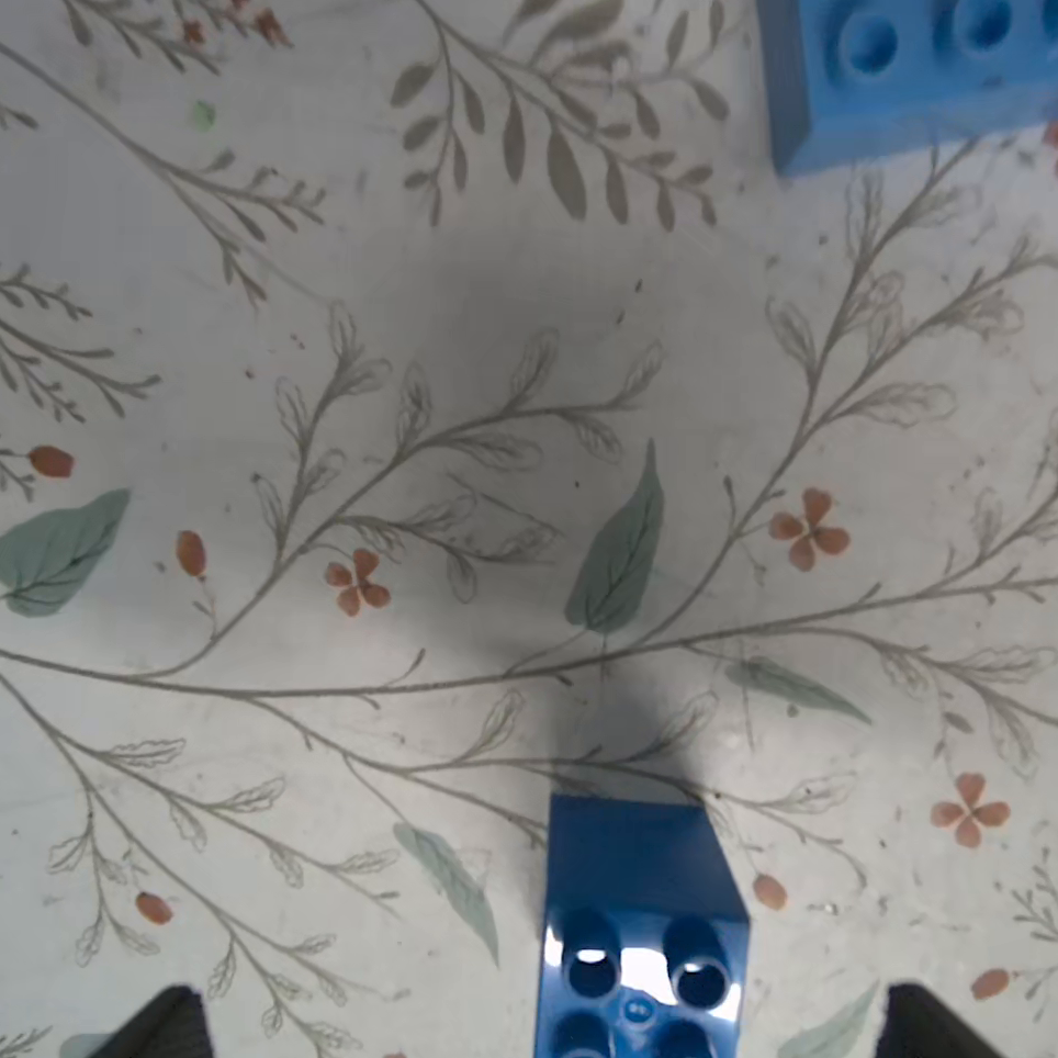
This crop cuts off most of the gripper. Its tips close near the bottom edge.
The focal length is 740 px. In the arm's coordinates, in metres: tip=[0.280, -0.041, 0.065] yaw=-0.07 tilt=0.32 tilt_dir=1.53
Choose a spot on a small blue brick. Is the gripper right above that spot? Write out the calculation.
Small blue brick: at (641, 960)
Spot straight below the gripper: (539, 932)
Gap right in the picture: about 0.016 m
Gap up in the picture: about -0.003 m
Picture right, in the arm's axes = (cos(yaw), sin(yaw)) = (cos(-0.07), sin(-0.07)) = (0.998, -0.070)
Picture up, in the arm's axes = (-sin(yaw), cos(yaw)) = (0.070, 0.998)
Move = gap right * picture right + gap up * picture up = 0.016 * (0.998, -0.070) + (-0.003) * (0.070, 0.998) = (0.016, -0.004) m
Target = tip + move = (0.280, -0.041) + (0.016, -0.004) = (0.296, -0.045) m
Distance to move = sqrt(0.016^2 + (-0.004)^2) = 0.016 m
Lined up (within 0.02 m)? 0.016 < 0.02, so yes
